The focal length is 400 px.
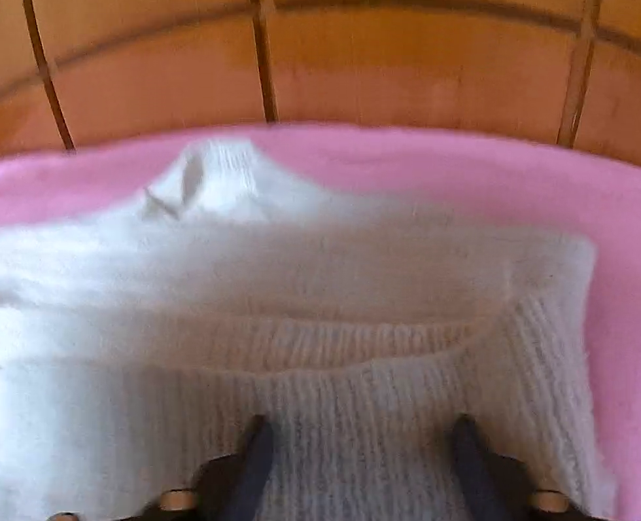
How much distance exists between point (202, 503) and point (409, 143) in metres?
0.416

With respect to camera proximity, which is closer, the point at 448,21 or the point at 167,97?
the point at 448,21

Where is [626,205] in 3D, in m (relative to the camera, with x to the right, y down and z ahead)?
(0.291, -0.067, 0.307)

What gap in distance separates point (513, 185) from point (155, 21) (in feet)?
1.567

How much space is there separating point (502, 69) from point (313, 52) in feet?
0.717

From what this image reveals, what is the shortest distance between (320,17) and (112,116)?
348 millimetres

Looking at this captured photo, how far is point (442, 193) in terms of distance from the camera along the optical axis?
344 mm

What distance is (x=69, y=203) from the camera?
16.94 inches

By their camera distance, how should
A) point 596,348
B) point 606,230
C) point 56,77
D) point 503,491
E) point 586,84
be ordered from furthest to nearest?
point 56,77
point 586,84
point 606,230
point 596,348
point 503,491

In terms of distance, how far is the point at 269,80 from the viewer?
0.476 meters

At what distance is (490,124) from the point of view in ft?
1.470

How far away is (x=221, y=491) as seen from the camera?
7.5cm

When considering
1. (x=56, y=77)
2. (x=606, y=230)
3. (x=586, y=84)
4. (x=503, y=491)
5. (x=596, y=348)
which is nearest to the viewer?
(x=503, y=491)

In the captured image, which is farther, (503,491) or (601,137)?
(601,137)

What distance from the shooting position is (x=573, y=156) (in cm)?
39.7

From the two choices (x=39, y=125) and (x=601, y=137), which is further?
(x=39, y=125)

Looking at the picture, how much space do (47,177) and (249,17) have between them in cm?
38.3

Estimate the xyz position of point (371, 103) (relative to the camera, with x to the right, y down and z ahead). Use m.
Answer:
(0.059, -0.195, 0.470)

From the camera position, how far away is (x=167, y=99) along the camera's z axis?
51.3cm

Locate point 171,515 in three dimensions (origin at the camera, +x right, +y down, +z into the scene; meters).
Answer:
(-0.032, 0.050, 0.066)

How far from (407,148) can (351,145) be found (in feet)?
0.199

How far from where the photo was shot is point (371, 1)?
0.382 m

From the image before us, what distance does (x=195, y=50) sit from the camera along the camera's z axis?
458 mm
